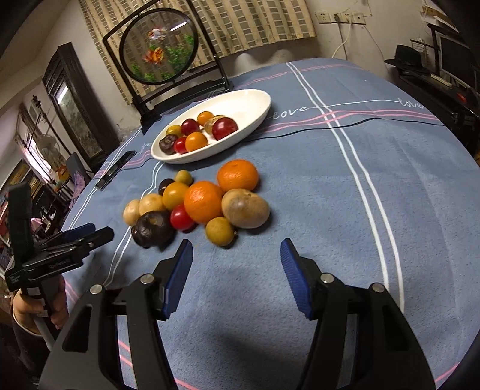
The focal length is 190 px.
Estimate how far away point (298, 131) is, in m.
0.244
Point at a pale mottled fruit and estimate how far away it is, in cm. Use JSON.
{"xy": [247, 210], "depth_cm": 14.9}
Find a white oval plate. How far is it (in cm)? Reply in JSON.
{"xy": [247, 106], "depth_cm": 35.5}
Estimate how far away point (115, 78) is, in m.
0.995
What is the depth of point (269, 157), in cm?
22.8
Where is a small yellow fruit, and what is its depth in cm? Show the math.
Position in the image: (219, 230)
Opposite edges: (210, 220), (229, 244)
Size in pixels = √((229 − 210)² + (244 − 220)²) = 31 px
True size ≈ 2.7 cm
Distance from the camera = focal length × true size ÷ size in pixels = 190 × 2.7 ÷ 31 = 16.5 cm
